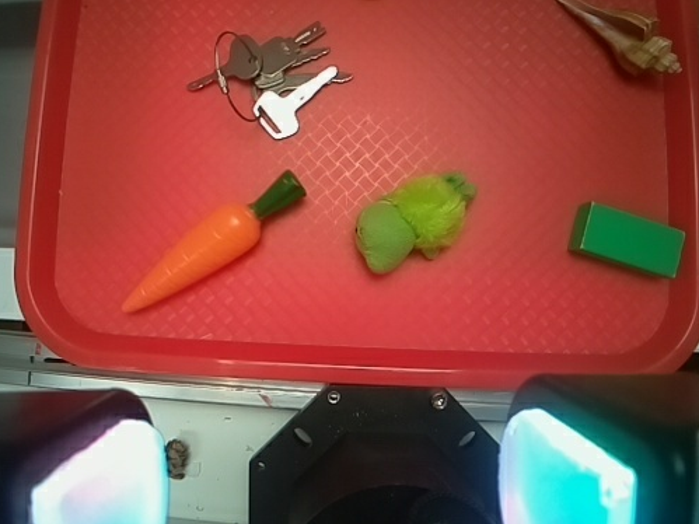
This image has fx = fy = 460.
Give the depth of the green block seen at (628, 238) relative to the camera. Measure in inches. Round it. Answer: Approximately 11 inches
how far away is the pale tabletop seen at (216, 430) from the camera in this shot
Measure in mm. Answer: Approximately 267 millimetres
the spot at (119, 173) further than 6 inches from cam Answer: Yes
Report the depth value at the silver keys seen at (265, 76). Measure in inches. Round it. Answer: Approximately 11 inches
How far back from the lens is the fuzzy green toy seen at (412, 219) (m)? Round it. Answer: Approximately 0.26 metres
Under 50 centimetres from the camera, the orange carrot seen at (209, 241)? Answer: Yes
